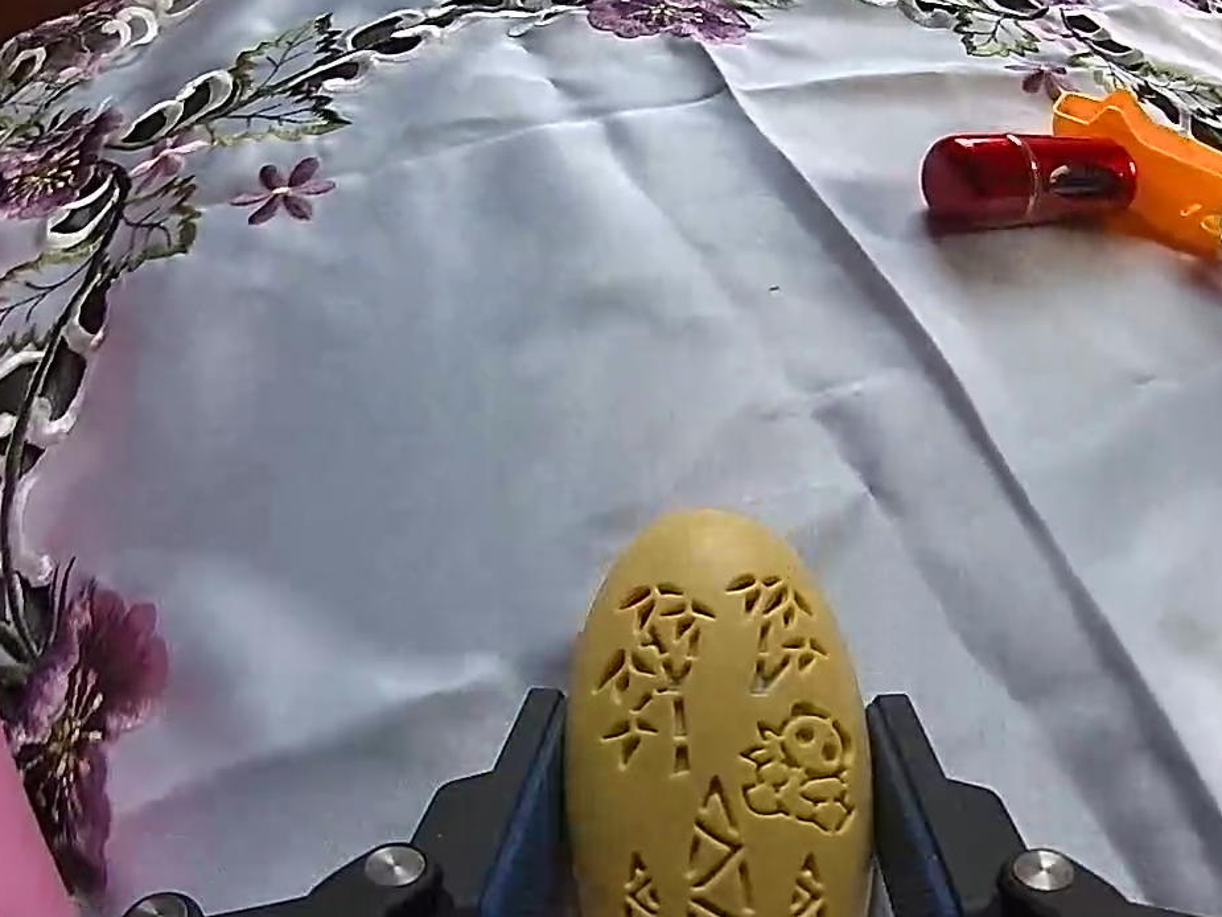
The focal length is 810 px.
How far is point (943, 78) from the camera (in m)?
0.249
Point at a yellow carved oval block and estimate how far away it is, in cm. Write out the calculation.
Location: (716, 770)
Edge pixels: (566, 764), (870, 754)
Size in the image = √((870 - 566)² + (764 - 754)²) = 304 px
Real size ≈ 3.9 cm
Depth = focal length × real size / size in the image = 810 × 3.9 / 304 = 10.4 cm
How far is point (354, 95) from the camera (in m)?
0.209
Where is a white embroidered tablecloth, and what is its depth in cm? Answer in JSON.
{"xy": [601, 313], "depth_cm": 17.1}
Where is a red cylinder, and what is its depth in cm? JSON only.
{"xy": [1024, 177], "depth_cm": 19.3}
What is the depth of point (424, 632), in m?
0.128
